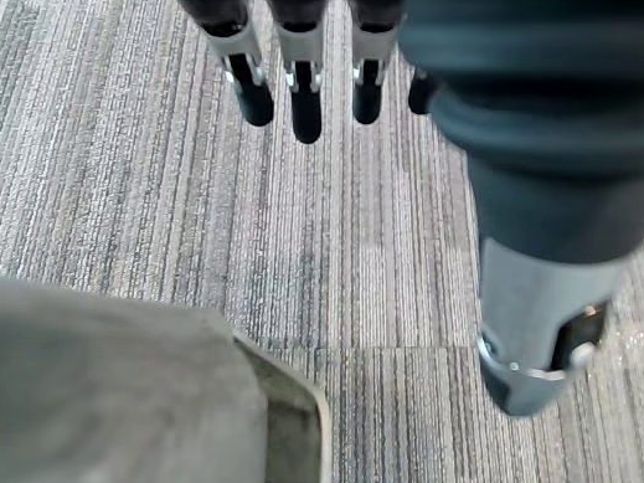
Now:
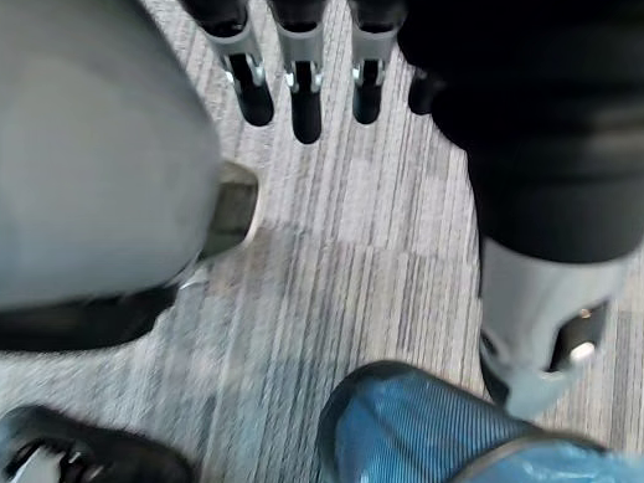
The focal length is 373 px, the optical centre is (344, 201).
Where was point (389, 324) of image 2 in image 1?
[441, 445]
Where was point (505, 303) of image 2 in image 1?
on the gripper
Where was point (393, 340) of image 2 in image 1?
[450, 465]
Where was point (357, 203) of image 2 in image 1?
[375, 297]
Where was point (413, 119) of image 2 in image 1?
[419, 188]
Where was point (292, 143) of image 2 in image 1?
[288, 242]
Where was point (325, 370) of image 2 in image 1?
out of view
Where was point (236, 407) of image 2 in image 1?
out of view
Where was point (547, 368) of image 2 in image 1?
on the gripper
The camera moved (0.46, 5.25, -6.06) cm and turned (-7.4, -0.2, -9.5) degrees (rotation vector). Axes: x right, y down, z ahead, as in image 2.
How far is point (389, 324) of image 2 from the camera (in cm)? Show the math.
Match in image 1: (441, 445)
Lens distortion: small
Corrected for the turn = (441, 445) rotated by (7.4, 0.2, 9.5) degrees = (400, 393)
Disparity in y = 393 - 324 = 69 px
Pixels from centre = 393 - 201 = 192 px
Depth = (focal length × move down - pixels from centre × move ahead) / disparity = (373 × 5.25 - 192 × (-6.06)) / 69 = (1958.25 - (-1163.52)) / 69 = 3121.77 / 69 = 45.2 cm
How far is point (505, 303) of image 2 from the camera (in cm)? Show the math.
Match in image 1: it moves with the camera, so can't triangulate
Depth ≈ 6.7 cm
